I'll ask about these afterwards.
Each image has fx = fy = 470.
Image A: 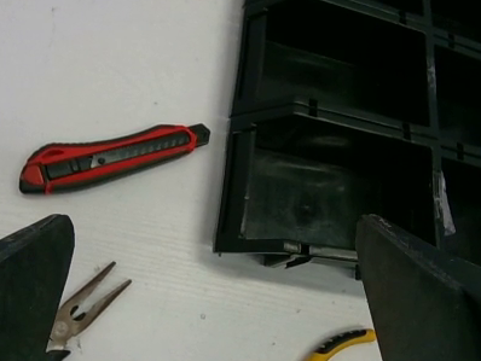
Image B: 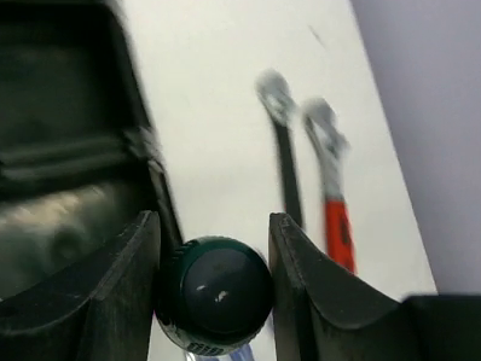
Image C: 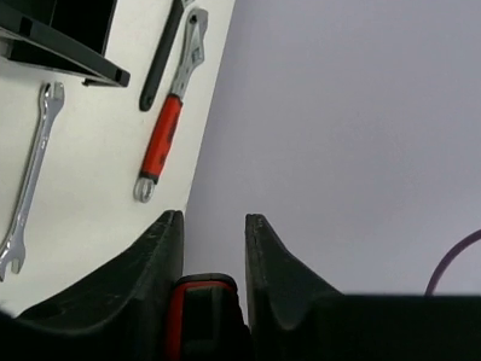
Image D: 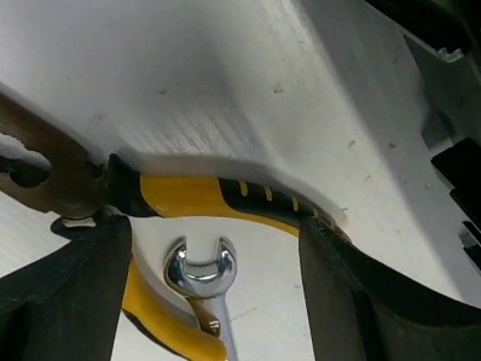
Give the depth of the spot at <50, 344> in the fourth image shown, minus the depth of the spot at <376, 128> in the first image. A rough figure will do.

-31 centimetres

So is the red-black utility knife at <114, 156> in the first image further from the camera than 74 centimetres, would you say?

no

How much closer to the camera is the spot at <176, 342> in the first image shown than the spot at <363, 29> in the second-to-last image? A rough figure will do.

38 centimetres

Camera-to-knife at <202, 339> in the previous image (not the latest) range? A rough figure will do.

10 centimetres

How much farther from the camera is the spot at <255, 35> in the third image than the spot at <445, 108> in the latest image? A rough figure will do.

62 centimetres

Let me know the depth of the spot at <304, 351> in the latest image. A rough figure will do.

24 centimetres

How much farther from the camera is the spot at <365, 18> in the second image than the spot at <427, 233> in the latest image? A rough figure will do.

52 centimetres

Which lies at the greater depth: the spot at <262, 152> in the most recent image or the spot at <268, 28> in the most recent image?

the spot at <262, 152> in the most recent image

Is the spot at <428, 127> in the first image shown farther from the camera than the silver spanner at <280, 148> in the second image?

no

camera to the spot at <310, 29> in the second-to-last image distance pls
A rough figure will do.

76 centimetres

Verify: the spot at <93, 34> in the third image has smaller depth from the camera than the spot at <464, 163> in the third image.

yes

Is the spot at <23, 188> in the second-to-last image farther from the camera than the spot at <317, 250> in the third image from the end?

yes

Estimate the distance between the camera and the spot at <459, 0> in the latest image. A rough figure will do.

6 centimetres

